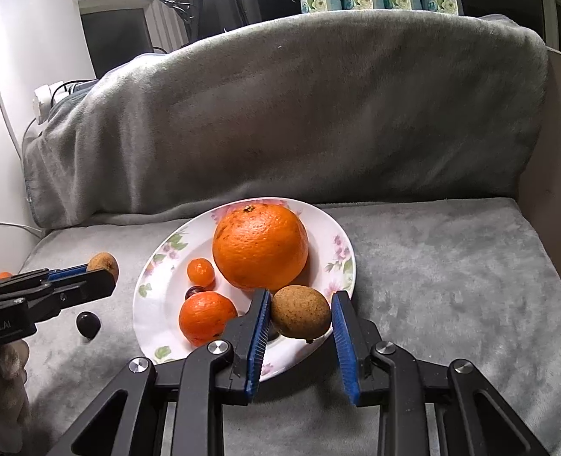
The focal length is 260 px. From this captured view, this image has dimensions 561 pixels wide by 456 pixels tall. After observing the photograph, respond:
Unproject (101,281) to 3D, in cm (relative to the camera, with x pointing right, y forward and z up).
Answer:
(-11.5, 13.8, -3.4)

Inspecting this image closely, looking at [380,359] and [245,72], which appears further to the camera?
[245,72]

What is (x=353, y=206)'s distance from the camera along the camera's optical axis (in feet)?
0.859

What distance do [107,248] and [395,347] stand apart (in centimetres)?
36.7

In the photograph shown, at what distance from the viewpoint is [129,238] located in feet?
1.037

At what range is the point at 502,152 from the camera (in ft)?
0.608

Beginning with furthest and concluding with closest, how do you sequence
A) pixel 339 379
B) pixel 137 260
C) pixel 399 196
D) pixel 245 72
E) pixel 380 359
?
1. pixel 137 260
2. pixel 399 196
3. pixel 245 72
4. pixel 339 379
5. pixel 380 359

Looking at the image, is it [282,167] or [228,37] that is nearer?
[228,37]

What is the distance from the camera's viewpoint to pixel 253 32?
0.599 ft

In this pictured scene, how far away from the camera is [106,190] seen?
1.094 ft

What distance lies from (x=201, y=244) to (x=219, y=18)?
275 millimetres

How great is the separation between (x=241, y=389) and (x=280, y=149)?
22.6 centimetres

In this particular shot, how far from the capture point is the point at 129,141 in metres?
0.273

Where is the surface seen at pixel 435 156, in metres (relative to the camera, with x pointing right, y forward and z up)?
(0.148, 0.215, 0.070)

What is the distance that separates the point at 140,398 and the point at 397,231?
224 millimetres

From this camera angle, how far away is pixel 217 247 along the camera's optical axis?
18.3 centimetres

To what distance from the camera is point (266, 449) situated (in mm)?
111
